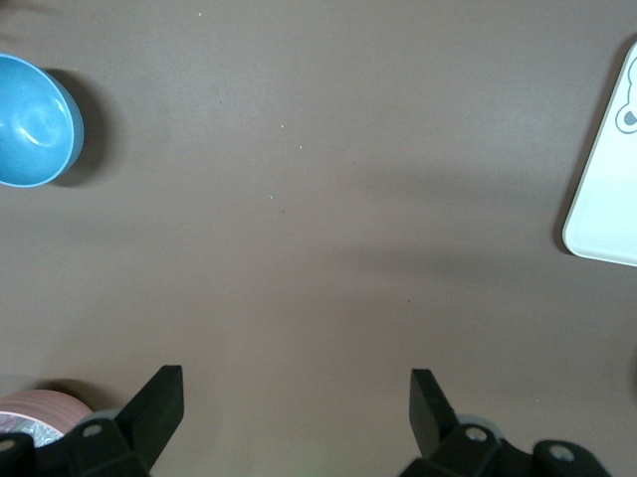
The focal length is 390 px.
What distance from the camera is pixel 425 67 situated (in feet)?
1.443

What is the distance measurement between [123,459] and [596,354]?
0.638 m

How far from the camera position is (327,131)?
1.508 ft

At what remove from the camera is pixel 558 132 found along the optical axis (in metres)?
0.459

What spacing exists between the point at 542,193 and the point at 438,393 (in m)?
0.436

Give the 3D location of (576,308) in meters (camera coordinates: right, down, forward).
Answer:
(0.348, 0.090, 0.522)

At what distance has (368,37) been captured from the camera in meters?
0.432

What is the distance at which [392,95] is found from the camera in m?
0.448

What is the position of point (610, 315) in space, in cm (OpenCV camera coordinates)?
(39.7, 10.0, 52.5)

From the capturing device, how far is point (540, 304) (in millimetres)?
521

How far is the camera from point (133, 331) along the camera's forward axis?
53.3 cm

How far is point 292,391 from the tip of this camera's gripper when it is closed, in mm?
424

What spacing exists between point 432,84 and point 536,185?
0.594 ft

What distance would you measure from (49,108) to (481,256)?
0.552 metres

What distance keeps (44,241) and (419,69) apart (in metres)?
0.517

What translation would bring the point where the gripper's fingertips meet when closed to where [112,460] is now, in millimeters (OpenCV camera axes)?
(-38, -12, -76)

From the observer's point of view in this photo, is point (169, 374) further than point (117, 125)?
No

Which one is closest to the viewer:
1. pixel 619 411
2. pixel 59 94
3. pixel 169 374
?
pixel 169 374

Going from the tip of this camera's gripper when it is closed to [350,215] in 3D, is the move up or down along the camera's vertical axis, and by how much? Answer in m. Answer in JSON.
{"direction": "up", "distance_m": 0.097}

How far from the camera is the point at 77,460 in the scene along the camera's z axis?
0.093 m

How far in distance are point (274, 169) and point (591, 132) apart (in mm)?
385

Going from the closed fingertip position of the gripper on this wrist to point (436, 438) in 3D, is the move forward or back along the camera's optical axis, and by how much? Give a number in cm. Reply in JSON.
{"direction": "back", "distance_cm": 4.8}

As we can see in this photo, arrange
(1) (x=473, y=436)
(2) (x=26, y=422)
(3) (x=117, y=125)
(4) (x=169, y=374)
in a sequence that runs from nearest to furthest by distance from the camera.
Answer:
(1) (x=473, y=436) < (4) (x=169, y=374) < (3) (x=117, y=125) < (2) (x=26, y=422)

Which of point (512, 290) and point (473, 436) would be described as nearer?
point (473, 436)

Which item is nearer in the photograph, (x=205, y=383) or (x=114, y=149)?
(x=114, y=149)

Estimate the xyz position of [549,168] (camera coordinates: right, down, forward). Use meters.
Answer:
(0.281, -0.092, 0.471)

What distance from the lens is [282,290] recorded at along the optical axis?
1.692 ft
